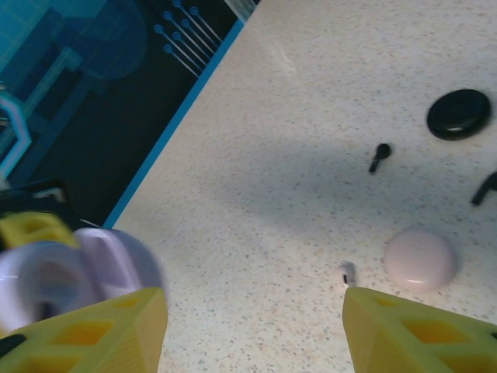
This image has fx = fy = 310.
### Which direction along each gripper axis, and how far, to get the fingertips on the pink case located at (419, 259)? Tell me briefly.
Go 12.5 cm right, 7.4 cm down and 11.1 cm forward.

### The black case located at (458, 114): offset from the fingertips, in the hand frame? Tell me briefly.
Should be 17.8 cm right, 1.5 cm up and 19.5 cm forward.

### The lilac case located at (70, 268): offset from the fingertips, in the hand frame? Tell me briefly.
Should be 5.6 cm left, 1.0 cm up and 0.4 cm forward.

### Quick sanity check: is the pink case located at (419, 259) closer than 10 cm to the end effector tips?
no

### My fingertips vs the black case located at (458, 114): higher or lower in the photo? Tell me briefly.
The fingertips are lower in the photo.

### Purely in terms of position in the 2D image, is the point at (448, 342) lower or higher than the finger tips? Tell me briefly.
In the 2D image, the point at (448, 342) appears lower than the finger tips.

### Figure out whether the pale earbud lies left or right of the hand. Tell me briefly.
It's right for the pale earbud.

